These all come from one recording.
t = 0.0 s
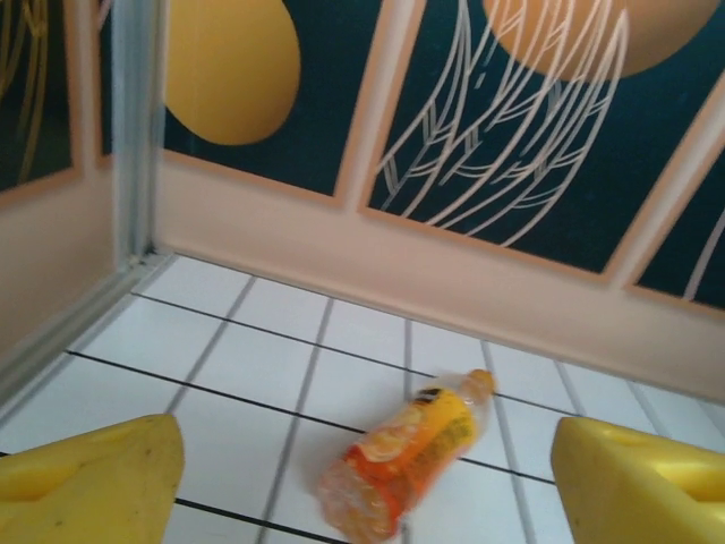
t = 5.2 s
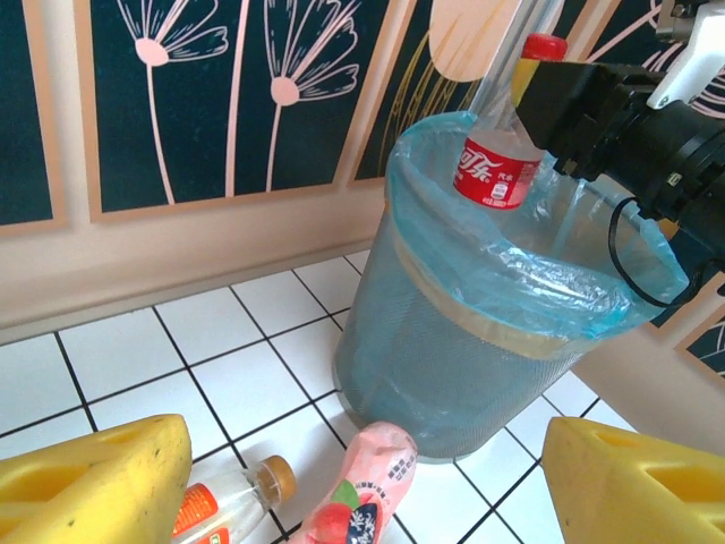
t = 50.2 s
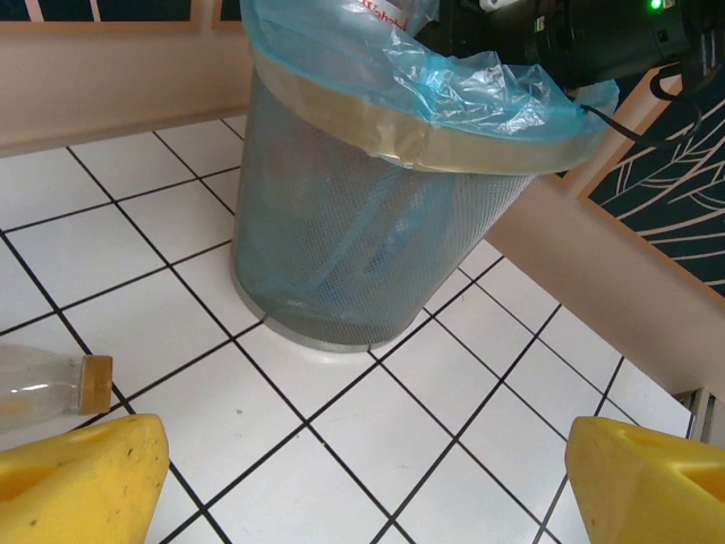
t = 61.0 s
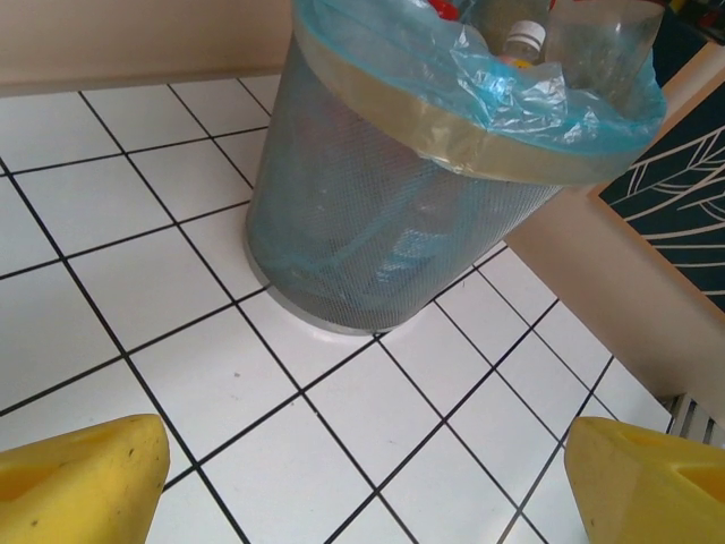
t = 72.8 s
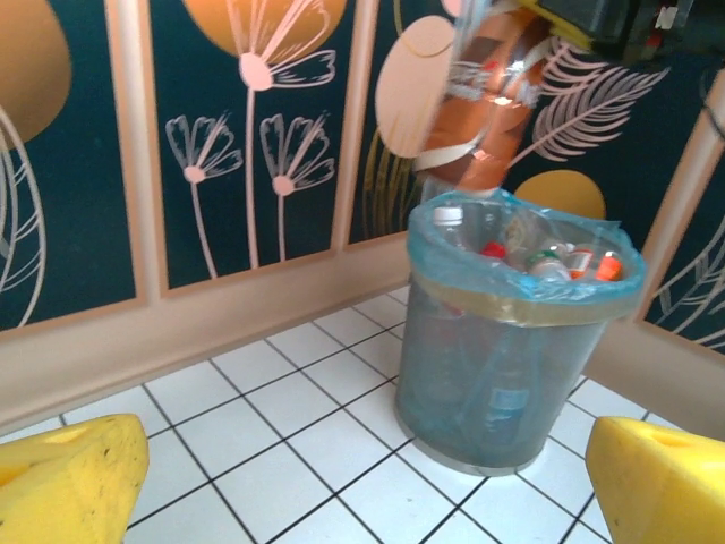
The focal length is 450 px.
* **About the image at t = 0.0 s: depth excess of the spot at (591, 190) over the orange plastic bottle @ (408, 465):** 212 mm
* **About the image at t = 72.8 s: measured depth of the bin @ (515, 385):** 485 mm
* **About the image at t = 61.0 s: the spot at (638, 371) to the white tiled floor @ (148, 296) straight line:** 648 mm
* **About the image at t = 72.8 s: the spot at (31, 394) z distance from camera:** 563 mm
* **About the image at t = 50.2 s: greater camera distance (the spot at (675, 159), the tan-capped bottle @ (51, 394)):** The spot at (675, 159)
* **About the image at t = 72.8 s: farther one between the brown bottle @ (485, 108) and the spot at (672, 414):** The spot at (672, 414)
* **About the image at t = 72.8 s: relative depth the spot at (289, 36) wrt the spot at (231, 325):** -136 mm
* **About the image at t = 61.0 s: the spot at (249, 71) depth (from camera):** 637 mm
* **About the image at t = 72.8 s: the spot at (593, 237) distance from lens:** 551 mm
